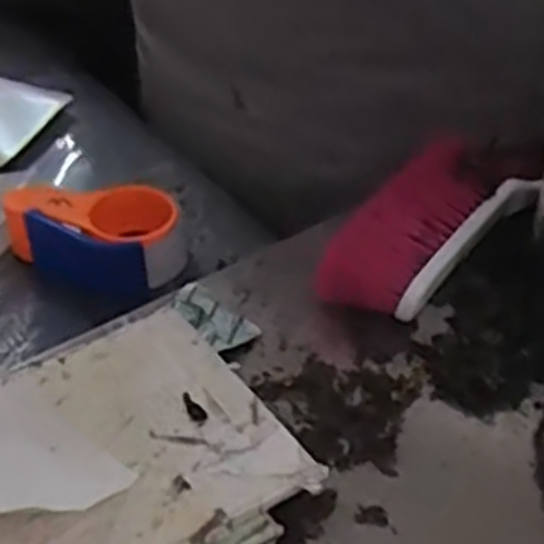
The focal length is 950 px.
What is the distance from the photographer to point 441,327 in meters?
0.68

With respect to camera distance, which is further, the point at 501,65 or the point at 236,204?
the point at 236,204

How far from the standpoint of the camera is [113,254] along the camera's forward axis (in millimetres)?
827

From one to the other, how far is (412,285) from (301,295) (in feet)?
0.29

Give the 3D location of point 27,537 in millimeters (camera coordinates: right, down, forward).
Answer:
(-129, 140, 499)

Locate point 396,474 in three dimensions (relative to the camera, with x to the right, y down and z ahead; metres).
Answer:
(0.075, 0.122, 0.566)

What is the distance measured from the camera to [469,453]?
57.9 cm

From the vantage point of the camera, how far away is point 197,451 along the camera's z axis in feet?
1.81

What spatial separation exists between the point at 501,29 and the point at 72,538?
20.35 inches

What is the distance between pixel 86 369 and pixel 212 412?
0.09 metres

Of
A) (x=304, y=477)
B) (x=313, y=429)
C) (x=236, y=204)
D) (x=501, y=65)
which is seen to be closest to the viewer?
(x=304, y=477)

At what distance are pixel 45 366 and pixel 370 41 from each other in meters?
0.42

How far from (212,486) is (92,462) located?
7.3cm

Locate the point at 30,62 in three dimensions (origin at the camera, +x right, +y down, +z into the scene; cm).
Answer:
(-29.3, -25.4, 118.5)

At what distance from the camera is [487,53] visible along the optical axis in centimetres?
78.5

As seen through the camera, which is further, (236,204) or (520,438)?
(236,204)

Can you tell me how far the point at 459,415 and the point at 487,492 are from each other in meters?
0.06

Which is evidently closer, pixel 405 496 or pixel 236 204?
pixel 405 496

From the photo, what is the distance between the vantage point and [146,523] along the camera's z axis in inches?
20.02

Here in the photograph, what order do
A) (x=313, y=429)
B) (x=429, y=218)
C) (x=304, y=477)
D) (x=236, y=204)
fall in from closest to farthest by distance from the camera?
(x=304, y=477), (x=313, y=429), (x=429, y=218), (x=236, y=204)

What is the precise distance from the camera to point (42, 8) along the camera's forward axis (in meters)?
1.17

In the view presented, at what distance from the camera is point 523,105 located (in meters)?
0.78

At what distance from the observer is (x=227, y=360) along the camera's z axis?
620 millimetres
